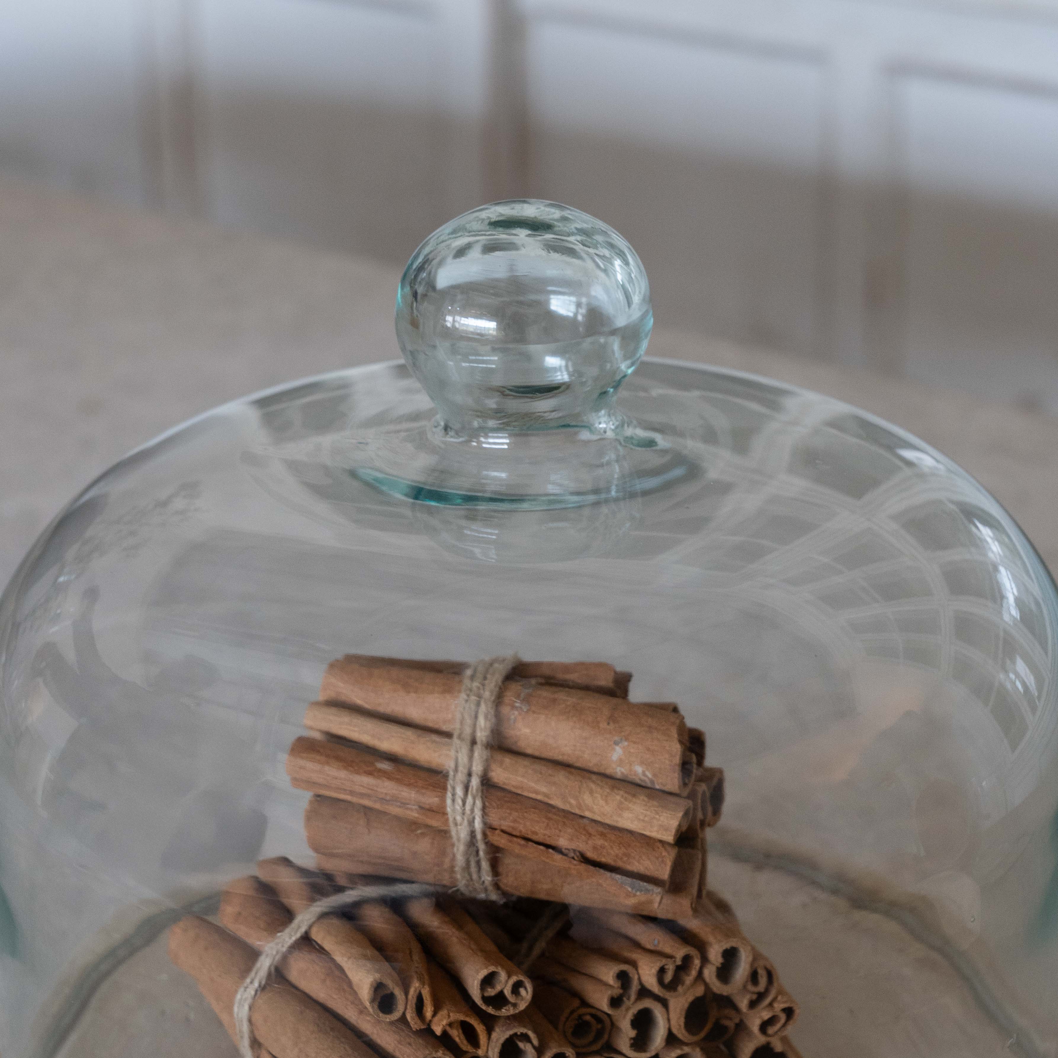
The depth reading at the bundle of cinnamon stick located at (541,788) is 0.408m.
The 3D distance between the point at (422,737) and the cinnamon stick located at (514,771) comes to 0.019m.
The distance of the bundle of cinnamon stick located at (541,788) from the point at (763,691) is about 0.048m.
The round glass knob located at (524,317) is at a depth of 0.396m.
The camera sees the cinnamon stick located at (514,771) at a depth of 0.410m.
